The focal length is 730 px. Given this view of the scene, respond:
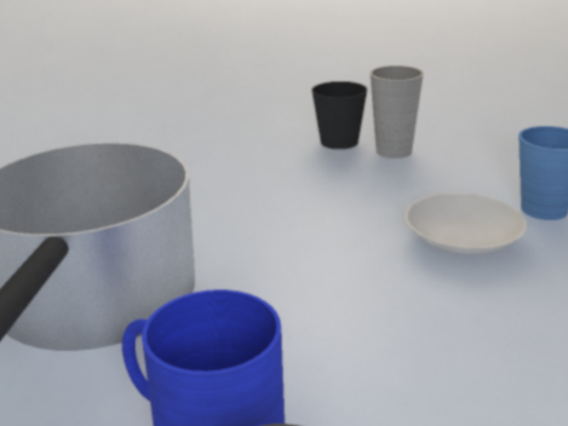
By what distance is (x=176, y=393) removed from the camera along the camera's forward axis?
0.456 meters

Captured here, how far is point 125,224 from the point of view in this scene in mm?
598

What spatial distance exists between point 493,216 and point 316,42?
0.847m

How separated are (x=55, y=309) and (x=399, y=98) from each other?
1.712 feet

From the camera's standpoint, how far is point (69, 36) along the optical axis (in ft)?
5.507

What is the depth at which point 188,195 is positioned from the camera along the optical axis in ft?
2.204

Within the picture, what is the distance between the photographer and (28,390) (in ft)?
1.949

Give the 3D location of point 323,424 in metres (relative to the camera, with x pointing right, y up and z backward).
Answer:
(0.029, -0.156, -0.553)

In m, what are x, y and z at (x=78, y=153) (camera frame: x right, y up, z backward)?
(-0.215, 0.063, -0.756)

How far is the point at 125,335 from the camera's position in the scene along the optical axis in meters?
0.526

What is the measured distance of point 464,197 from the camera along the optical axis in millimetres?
829

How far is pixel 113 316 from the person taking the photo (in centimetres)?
63.0

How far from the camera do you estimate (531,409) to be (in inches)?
22.10

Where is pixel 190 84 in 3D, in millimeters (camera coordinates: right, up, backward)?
(-170, 236, -1317)
